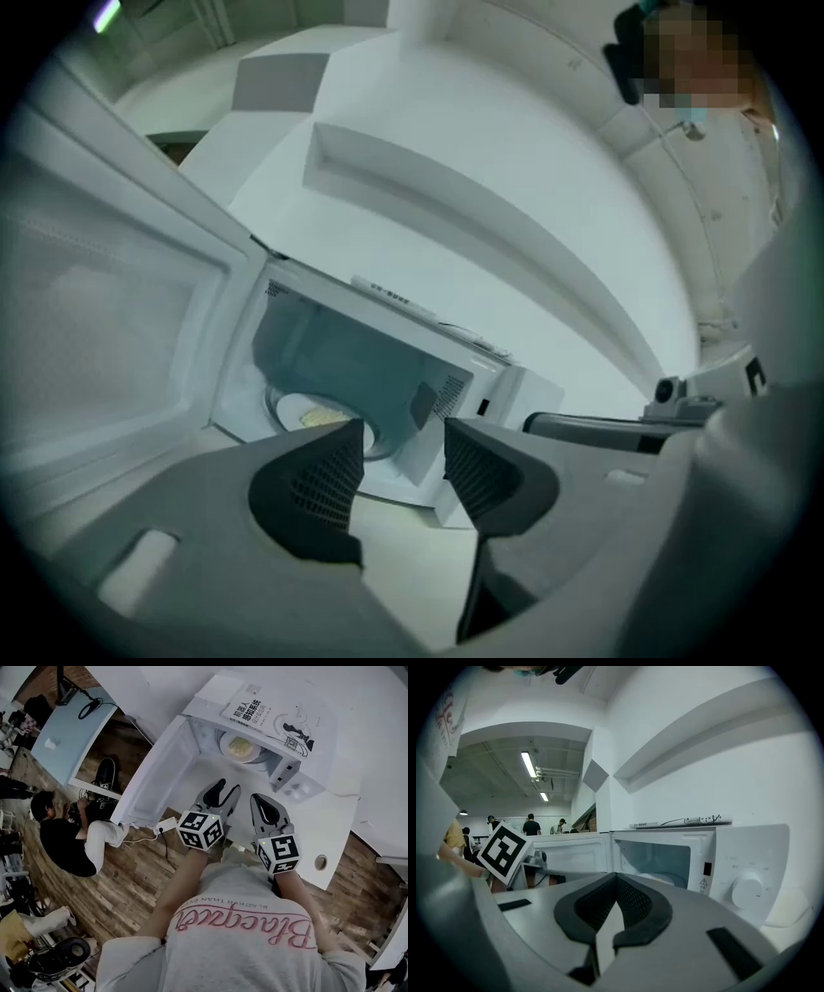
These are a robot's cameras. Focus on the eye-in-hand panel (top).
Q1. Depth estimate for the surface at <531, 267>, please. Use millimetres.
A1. 666 millimetres

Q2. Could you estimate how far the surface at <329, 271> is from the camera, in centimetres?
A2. 54.2 centimetres

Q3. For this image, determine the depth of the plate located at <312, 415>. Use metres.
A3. 0.258 metres

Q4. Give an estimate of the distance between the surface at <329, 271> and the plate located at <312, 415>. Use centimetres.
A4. 42.1 centimetres

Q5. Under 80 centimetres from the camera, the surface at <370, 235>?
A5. Yes

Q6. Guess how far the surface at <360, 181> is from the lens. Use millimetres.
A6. 569 millimetres

